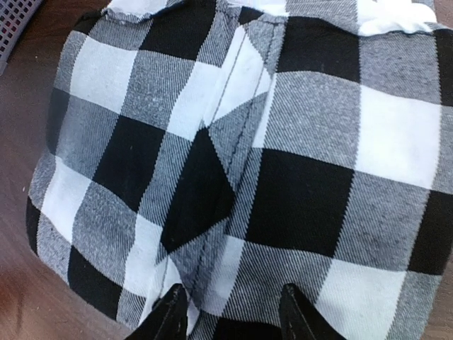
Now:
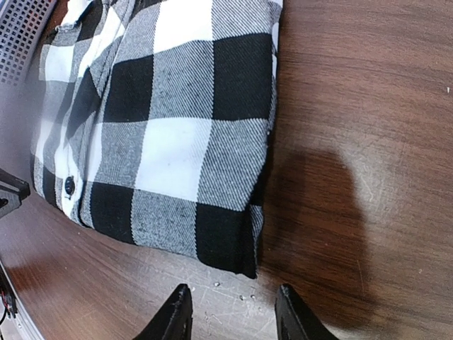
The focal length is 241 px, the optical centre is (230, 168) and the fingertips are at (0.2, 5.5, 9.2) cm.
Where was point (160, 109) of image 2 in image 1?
[360, 253]
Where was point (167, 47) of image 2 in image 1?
[381, 174]
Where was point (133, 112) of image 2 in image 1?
[305, 240]
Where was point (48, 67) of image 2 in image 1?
[79, 73]
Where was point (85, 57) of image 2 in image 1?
[186, 98]
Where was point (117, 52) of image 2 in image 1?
[265, 121]
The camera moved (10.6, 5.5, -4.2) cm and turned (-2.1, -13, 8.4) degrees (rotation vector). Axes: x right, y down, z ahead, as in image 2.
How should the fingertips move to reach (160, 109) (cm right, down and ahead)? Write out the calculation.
Same point in image 1: (360, 253)
Lens distortion: large, but it has little effect on this depth
Without the rotation = (360, 253) rotated by (2.1, 13, -8.4) degrees = (453, 230)
Disparity in x = 453 - 160 = 293 px
Pixels from centre = 453 - 230 = 223 px
Depth = (focal length * move right - pixels from centre * move ahead) / disparity = (241 * 10.6 - 223 * (-4.2)) / 293 = (2554.6 - (-936.6)) / 293 = 3491.2 / 293 = 11.9 cm
Right of the camera ~ -3.6 cm
Down from the camera ~ -3.1 cm
From the fingertips = (right, down, depth) - fingertips = (-3.6, -3.1, 11.9) - (0.2, 5.5, 9.2) = (-3.8, -8.6, 2.7) cm
Would closing now pinch that exact spot? no
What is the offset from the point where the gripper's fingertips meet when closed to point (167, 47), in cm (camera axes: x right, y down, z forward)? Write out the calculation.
Same point in image 1: (381, 174)
Lens distortion: too large to triangulate
Depth by eye ~ 11.3 cm
Right of the camera ~ -3.3 cm
Down from the camera ~ -6.4 cm
From the fingertips = (right, down, depth) - fingertips = (-3.3, -6.4, 11.3) - (0.2, 5.5, 9.2) = (-3.5, -11.9, 2.1) cm
Would closing now pinch that exact spot? no
